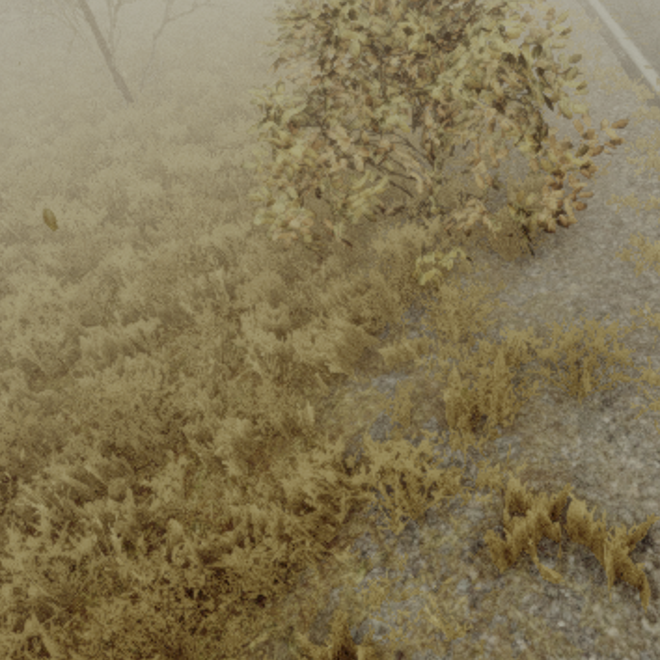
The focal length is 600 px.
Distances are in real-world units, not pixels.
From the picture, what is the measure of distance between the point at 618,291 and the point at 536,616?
2.80m

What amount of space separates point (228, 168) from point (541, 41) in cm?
458

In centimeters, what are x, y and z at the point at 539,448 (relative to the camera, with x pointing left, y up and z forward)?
(-146, -79, 412)

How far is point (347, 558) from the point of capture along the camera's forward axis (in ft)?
13.0

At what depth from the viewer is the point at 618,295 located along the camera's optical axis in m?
4.94

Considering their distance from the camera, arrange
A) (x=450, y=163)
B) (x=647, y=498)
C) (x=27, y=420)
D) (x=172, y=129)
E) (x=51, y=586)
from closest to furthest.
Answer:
(x=647, y=498) → (x=51, y=586) → (x=27, y=420) → (x=450, y=163) → (x=172, y=129)

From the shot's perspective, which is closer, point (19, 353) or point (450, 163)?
point (19, 353)

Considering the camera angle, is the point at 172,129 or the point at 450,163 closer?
the point at 450,163

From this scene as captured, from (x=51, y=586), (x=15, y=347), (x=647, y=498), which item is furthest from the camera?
(x=15, y=347)

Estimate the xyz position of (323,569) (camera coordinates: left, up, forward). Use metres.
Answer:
(-0.01, -1.43, 4.05)

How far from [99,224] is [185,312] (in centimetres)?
212

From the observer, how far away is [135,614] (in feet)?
11.9

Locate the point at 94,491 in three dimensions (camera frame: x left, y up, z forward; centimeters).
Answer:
(168, -112, 507)

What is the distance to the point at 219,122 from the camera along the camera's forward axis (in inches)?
377

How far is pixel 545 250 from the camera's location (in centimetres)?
559

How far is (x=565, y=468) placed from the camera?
397cm

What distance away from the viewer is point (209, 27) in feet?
45.9

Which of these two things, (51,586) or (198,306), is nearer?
(51,586)

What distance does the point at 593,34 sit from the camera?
9584 mm

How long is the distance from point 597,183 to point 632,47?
423 centimetres

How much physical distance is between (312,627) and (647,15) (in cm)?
1097

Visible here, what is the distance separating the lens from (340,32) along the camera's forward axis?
4.10 meters

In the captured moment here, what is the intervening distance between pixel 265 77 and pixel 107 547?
833 cm
